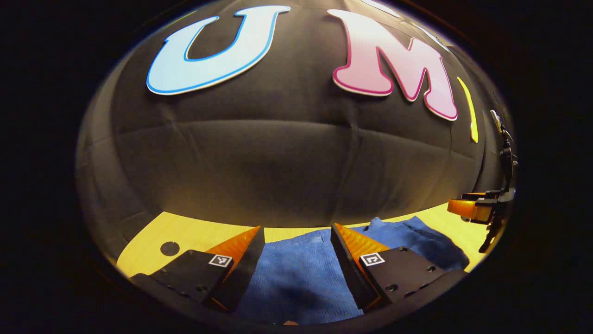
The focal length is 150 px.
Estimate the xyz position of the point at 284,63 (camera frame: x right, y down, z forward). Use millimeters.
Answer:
(-19, -201, 184)

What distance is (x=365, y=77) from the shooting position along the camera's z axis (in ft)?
0.634

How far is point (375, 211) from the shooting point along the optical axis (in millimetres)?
317

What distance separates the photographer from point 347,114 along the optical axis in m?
0.224

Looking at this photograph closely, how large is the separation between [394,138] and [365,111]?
0.089 metres

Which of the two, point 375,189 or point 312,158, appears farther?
point 375,189

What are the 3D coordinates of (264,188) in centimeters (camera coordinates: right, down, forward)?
(-5.8, 3.9, 27.1)

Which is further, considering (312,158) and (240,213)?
(240,213)

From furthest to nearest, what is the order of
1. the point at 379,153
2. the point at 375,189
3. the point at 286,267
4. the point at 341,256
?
the point at 375,189
the point at 379,153
the point at 286,267
the point at 341,256

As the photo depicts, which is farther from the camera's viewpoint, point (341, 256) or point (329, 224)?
point (329, 224)

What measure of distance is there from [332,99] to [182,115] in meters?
0.274

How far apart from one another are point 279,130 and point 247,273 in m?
0.219

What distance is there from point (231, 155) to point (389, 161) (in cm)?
30.7

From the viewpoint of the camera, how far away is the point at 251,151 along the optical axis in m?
0.241

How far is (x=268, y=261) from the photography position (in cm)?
21.3

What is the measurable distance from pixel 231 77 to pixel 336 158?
0.801ft

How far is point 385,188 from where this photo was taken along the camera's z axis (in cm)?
28.8

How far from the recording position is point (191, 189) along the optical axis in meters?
0.266

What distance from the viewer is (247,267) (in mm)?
82

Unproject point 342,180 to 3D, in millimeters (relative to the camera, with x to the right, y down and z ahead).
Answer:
(89, 22, 273)

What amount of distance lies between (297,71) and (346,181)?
0.793ft

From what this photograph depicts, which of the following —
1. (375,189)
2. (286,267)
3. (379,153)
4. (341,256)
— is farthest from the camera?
(375,189)

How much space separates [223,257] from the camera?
0.069 metres
